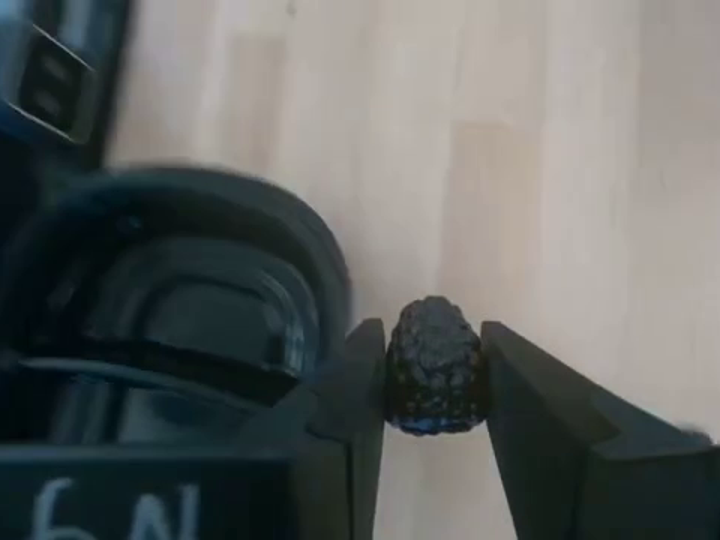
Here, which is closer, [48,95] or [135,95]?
[48,95]

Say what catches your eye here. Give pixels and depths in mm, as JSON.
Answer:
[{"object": "bumpy blackberry", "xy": [435, 365], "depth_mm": 89}]

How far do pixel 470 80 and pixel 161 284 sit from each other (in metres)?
0.189

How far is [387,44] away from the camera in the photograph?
10.27 inches

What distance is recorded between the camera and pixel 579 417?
0.062 meters

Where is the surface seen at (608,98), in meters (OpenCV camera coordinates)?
(0.125, -0.086, 0.238)

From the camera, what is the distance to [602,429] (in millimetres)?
59

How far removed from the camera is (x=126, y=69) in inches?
11.18

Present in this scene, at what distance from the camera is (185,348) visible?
0.247 metres

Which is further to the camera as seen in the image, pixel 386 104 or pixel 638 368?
pixel 386 104

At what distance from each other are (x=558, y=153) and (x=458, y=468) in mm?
160

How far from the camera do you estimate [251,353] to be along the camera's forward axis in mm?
245

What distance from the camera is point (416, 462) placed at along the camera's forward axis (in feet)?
0.752

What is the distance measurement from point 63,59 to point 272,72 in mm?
99

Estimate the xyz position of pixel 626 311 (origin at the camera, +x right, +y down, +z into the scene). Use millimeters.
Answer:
(126, 20, 223)

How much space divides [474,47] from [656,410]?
200 millimetres

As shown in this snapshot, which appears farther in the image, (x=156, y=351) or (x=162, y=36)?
(x=162, y=36)

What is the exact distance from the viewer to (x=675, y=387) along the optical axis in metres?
0.215
